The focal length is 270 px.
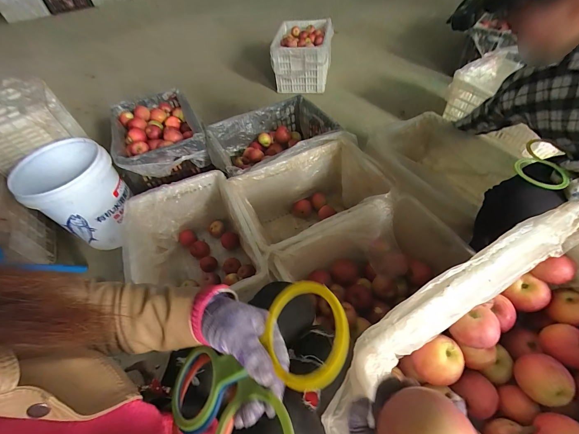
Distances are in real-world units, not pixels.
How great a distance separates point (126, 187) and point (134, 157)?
148 mm

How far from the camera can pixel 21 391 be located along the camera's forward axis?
0.158 metres

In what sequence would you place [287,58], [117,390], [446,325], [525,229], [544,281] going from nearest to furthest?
[117,390] < [446,325] < [525,229] < [544,281] < [287,58]

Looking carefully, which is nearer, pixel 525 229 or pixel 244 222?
pixel 525 229

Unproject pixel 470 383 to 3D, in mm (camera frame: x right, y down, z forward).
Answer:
(319, 293, 470)

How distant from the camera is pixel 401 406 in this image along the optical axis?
0.690ft

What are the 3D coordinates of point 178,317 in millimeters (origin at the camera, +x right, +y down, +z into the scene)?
(-129, 117, 314)

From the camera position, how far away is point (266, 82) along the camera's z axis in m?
1.818

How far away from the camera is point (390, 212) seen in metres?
0.799

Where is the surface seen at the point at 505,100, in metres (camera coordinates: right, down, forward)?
(0.587, -0.316, 0.737)

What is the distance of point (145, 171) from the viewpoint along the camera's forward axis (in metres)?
1.096

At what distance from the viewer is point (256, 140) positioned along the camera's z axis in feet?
3.940

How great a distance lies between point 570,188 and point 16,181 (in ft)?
4.995

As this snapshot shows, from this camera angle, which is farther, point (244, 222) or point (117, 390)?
point (244, 222)

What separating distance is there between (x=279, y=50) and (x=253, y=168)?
0.847m

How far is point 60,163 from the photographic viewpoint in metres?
0.992

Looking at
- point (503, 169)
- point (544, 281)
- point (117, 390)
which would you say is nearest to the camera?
point (117, 390)

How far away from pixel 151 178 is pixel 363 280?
928mm

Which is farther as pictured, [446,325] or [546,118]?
[546,118]

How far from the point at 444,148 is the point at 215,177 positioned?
2.888 ft

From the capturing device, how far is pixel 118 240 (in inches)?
43.17

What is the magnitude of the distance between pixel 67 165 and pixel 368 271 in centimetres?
114.4

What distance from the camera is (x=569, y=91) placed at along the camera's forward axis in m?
0.564
